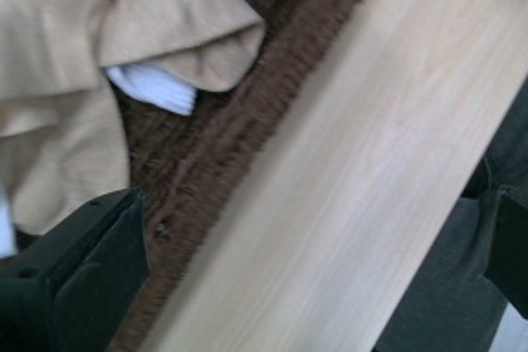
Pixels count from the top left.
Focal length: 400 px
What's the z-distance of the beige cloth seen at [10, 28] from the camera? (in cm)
About 16.9cm from the camera.
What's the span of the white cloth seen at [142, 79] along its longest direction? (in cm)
It's 4.6cm long.
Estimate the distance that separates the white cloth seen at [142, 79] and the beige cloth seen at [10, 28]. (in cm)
I get 6.2cm.
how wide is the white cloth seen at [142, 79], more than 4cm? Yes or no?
No.
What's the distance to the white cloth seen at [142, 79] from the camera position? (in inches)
Estimated at 8.4in.
